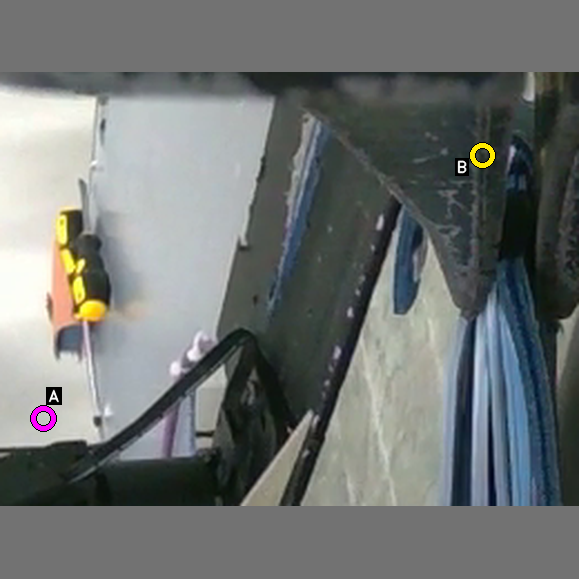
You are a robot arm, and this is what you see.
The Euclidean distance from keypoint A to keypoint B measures 108.7 cm.
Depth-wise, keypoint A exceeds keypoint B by 103.7 cm.
